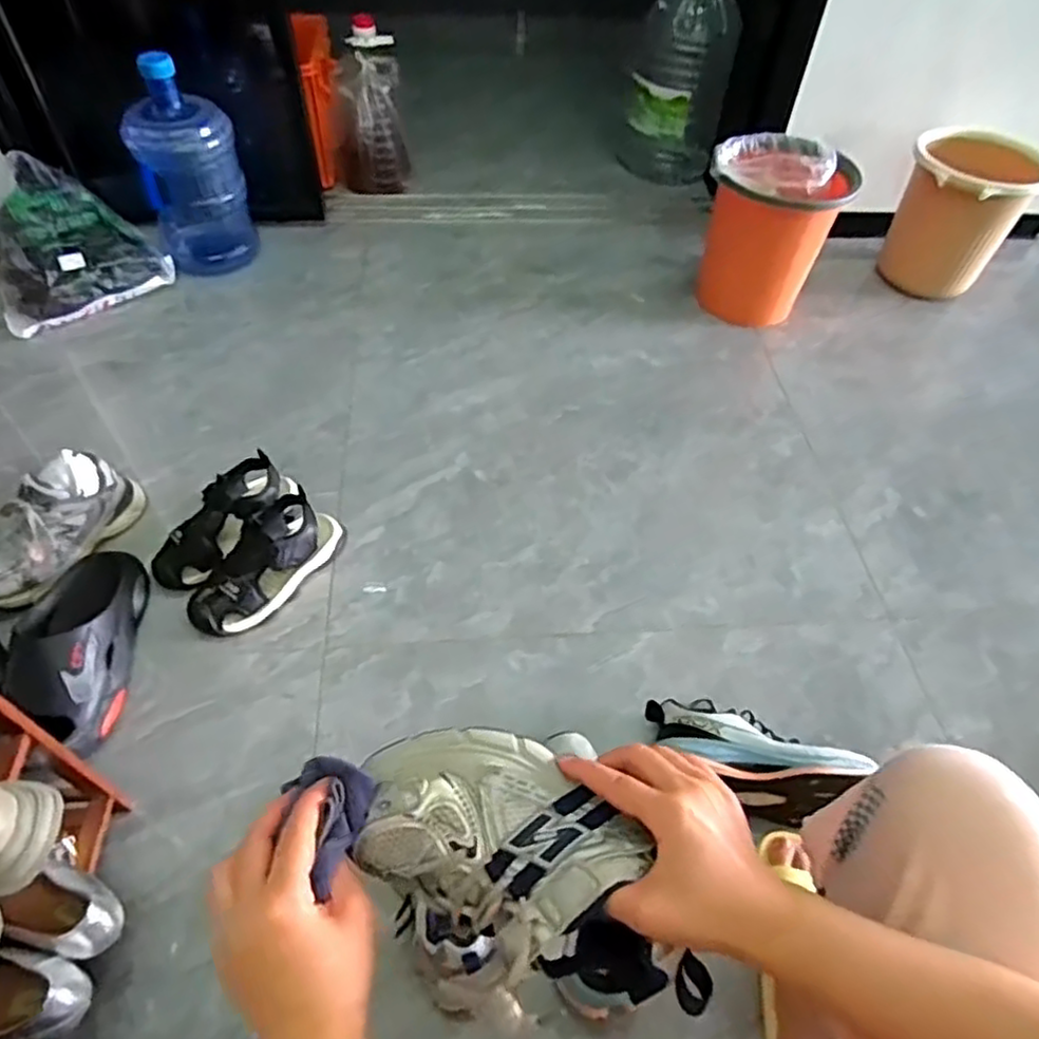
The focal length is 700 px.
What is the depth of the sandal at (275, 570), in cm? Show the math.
Edges: (199, 631), (322, 512)
Physical size across the view ≈ 24.3 cm
Apparent size = √((322 − 199)² + (631 − 512)²) = 171 px
Distance from the camera = focal length × physical size ÷ apparent size = 700 × 24.3 ÷ 171 = 99.5 cm
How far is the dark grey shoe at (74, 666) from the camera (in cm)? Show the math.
Edges: (124, 552), (68, 748)
Physical size across the view ≈ 26.1 cm
Apparent size = √((124 − 68)² + (748 − 552)²) = 204 px
Distance from the camera = focal length × physical size ÷ apparent size = 700 × 26.1 ÷ 204 = 89.6 cm
